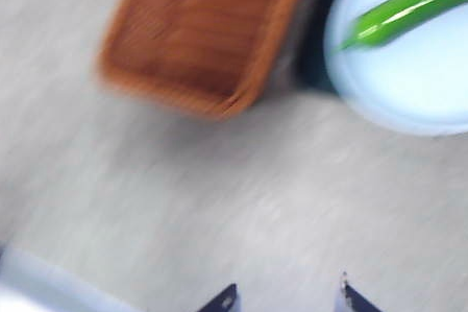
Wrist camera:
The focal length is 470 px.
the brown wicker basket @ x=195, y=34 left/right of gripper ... Left.
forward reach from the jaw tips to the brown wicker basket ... 42.4 cm.
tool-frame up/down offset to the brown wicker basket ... 6.0 cm up.
